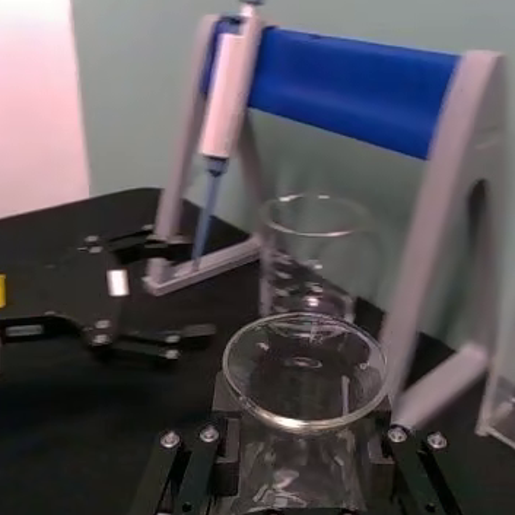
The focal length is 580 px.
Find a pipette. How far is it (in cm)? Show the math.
Pixel: (232, 78)
Endpoints: (203, 128), (239, 135)
Size in the image = √((239 - 203)² + (135 - 128)²) = 37 px
Physical size ≈ 3.1 cm
Distance from the camera = focal length × physical size / size in the image = 580 × 3.1 / 37 = 48.6 cm
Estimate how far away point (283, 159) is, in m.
0.65
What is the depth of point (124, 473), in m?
0.38
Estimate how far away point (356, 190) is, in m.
0.57
